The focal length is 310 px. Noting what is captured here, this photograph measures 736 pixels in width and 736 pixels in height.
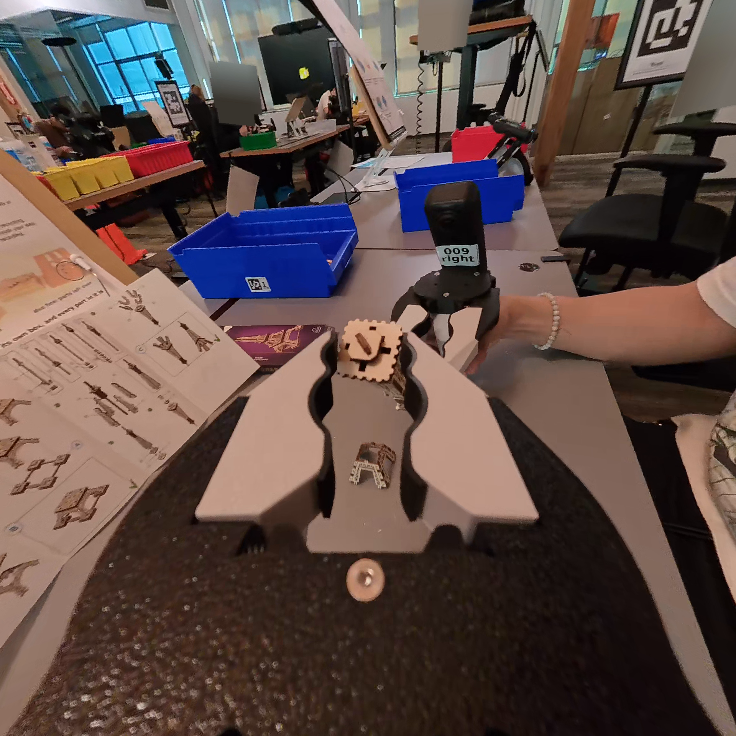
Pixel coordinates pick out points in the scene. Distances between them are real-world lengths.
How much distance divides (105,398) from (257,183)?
11.812 feet

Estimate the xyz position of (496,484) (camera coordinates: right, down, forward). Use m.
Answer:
(0.029, 0.026, 0.070)

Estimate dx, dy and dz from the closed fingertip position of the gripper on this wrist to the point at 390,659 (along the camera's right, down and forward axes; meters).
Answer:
(0.003, 0.054, -0.111)

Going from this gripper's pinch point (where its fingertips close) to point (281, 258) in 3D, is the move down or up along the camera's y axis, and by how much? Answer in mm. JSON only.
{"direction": "up", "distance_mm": 167}

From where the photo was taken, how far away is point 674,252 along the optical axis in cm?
99.9

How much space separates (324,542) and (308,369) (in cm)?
20.6

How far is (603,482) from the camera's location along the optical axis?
0.265 meters

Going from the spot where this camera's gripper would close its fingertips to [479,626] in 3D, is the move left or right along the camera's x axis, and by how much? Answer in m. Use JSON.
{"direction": "right", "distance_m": 0.016}

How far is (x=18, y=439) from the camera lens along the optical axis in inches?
10.00

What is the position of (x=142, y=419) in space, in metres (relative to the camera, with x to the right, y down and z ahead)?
(-0.233, 0.053, 0.320)

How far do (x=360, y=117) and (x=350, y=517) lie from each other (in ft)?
17.699

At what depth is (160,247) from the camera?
3214 millimetres

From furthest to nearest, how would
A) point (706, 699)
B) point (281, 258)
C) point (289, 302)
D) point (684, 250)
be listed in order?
point (684, 250) → point (289, 302) → point (281, 258) → point (706, 699)

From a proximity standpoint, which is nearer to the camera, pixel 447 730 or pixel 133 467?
pixel 447 730

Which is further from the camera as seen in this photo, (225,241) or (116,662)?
(225,241)

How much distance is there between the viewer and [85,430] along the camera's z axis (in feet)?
0.951

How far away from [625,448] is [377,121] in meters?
1.096

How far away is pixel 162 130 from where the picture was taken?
442.0 centimetres

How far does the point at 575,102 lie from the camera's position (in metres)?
3.949

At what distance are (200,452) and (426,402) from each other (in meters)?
0.062

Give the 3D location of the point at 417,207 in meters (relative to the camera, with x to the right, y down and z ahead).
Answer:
(0.118, -0.381, 0.734)

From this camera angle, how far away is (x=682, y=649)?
0.187 meters

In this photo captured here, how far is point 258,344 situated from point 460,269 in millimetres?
291

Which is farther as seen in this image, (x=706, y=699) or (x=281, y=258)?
(x=281, y=258)

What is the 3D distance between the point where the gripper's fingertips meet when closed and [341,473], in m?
0.189

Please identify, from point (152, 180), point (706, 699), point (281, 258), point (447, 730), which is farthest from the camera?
point (152, 180)

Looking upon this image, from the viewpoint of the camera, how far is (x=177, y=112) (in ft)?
8.998
